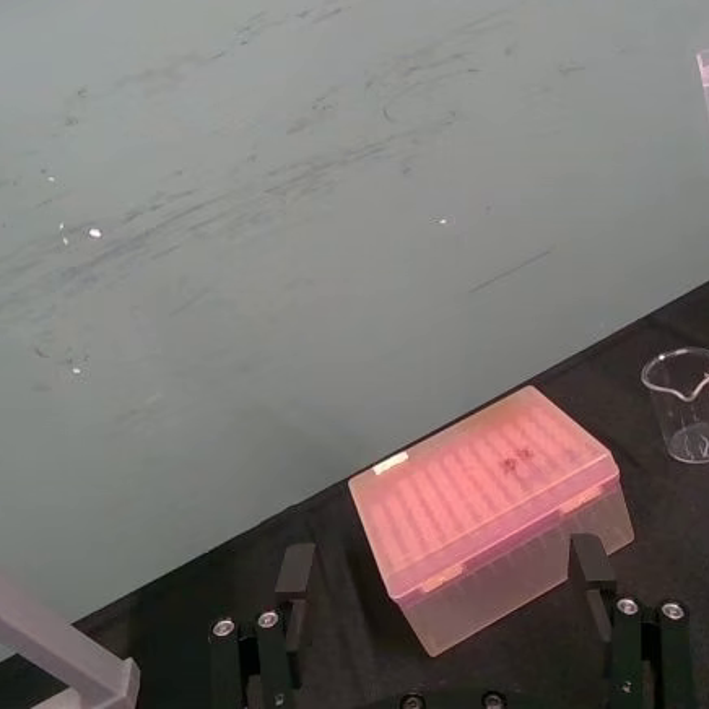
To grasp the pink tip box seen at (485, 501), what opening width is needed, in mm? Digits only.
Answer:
116
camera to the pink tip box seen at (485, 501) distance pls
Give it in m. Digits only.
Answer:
0.300
